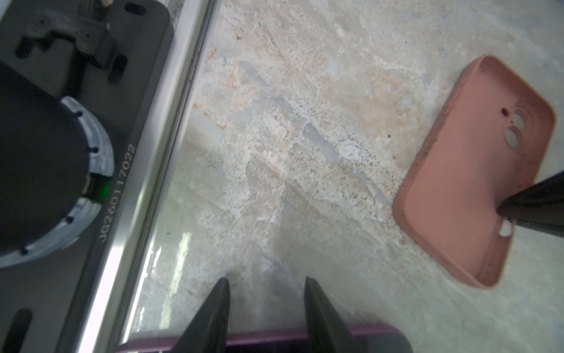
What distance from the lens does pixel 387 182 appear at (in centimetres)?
12.5

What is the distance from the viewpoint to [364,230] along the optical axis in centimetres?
11.6

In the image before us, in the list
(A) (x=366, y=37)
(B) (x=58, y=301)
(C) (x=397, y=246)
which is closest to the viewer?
(B) (x=58, y=301)

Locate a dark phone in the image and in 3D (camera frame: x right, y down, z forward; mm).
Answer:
[265, 339], at (-1, 71, 93)

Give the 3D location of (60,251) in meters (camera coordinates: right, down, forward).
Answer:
(-0.085, 0.029, 0.081)

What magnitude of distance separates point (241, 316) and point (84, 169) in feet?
0.301

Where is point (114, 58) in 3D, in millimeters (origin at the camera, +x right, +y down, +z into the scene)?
(-76, -56, 99)

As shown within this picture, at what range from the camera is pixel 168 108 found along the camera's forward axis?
107 millimetres

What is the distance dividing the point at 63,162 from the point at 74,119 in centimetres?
1.9

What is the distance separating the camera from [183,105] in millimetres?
111

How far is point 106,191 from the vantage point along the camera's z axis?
3.46 inches

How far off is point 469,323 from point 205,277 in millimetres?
157

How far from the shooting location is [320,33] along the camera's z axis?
13.6cm

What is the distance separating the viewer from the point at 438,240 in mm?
124

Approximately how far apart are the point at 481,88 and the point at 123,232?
259 mm

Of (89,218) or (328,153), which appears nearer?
(89,218)

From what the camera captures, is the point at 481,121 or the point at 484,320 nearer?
the point at 484,320

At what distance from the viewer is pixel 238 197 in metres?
0.107
